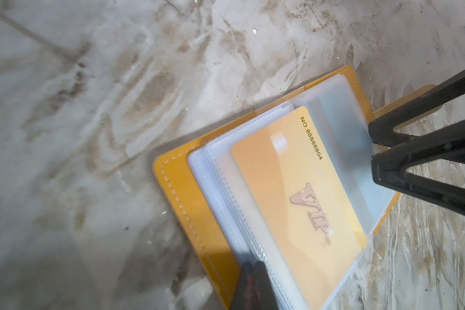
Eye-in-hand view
### Distance and direction, both horizontal and vertical, from the gripper's aim to the card at (285, 164), in cm?
1.8 centimetres right and 3.5 centimetres up

### If the hand keeps moving straight where it points, how far until the fingertips are level with the card at (285, 164), in cm?
3.4 centimetres

